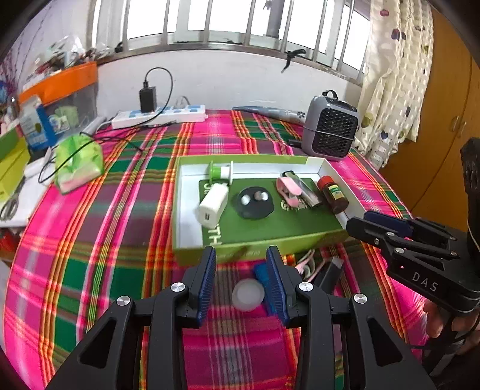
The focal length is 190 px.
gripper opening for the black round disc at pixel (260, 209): 1.9 inches.
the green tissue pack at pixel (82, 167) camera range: 8.1 inches.
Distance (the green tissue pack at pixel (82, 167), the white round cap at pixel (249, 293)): 11.4 inches.
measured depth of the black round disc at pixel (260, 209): 8.5 inches.
